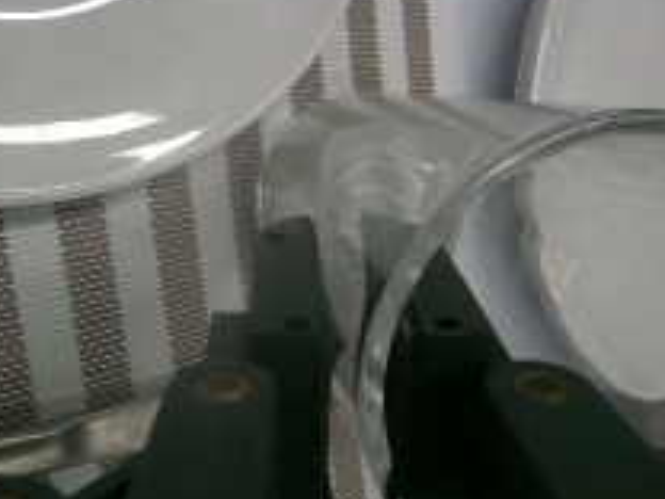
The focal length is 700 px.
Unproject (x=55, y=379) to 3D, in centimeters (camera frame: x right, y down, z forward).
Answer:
(-6.2, 2.9, 15.1)

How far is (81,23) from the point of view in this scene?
14.5 centimetres

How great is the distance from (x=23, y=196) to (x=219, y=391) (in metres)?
0.075

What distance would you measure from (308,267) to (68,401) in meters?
0.085

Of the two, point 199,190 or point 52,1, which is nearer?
point 52,1

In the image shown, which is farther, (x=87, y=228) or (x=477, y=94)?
(x=477, y=94)

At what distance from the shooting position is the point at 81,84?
14.2 cm

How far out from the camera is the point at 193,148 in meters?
0.148

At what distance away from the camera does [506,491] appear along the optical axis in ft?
0.224

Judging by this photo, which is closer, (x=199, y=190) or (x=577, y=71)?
(x=199, y=190)

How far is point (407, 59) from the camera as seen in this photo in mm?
214

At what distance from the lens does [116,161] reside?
138mm

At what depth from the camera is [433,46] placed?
222 mm

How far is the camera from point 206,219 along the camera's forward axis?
0.173 meters

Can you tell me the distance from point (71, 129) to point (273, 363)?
8.1cm

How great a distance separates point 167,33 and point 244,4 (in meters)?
0.021

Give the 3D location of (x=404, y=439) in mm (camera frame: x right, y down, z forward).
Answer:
(8, 23, 84)

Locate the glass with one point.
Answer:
(554, 295)
